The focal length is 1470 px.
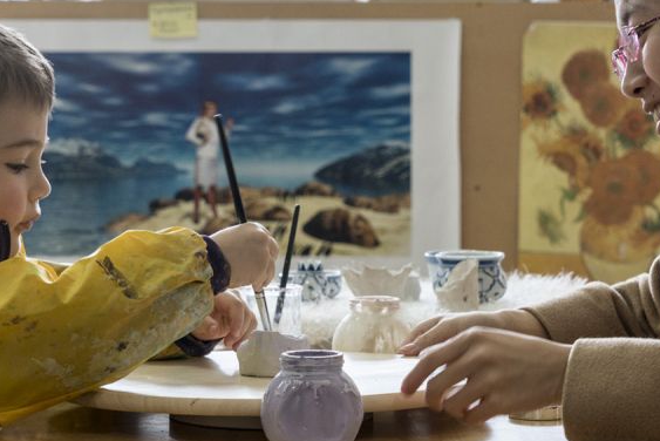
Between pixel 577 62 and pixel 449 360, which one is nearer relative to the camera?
pixel 449 360

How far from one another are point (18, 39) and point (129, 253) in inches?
12.4

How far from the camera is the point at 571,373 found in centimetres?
106

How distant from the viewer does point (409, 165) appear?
278 centimetres

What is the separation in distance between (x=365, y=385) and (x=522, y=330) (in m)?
0.27

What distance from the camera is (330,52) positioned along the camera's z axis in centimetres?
279

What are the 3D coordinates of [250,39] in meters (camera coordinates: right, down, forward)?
(-0.15, -0.34, 2.80)

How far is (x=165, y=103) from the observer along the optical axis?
282cm

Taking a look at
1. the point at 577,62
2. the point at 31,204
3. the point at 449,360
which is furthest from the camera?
the point at 577,62

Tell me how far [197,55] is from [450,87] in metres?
0.48

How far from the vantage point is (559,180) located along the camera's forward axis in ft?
8.90

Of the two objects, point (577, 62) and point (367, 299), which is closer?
point (367, 299)

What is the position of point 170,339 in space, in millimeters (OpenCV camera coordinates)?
(-127, 95, 1195)

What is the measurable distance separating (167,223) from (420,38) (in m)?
0.60

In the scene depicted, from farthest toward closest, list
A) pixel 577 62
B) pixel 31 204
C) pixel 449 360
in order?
pixel 577 62
pixel 31 204
pixel 449 360

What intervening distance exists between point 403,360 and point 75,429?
0.33 m

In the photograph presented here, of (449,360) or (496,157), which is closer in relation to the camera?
(449,360)

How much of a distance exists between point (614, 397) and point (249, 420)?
0.29 m

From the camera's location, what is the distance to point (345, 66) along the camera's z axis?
2.79 metres

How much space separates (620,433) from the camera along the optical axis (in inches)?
40.5

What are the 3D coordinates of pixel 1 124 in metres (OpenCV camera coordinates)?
(-0.30, -0.09, 1.35)

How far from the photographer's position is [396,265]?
2763mm

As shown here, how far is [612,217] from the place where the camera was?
2.71m
